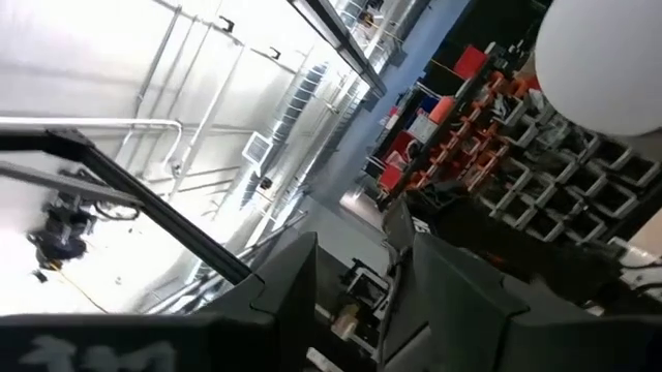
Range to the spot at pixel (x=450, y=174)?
About 2.17m
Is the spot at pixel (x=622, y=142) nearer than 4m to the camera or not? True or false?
True
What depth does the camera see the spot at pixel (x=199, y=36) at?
About 2.62m
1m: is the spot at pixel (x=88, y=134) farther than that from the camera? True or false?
True
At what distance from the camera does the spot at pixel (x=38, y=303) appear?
About 2.72m
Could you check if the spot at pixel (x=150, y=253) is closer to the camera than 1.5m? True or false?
False
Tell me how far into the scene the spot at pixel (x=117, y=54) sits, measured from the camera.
About 2.16m
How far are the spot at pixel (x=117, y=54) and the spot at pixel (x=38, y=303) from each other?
About 2.16m
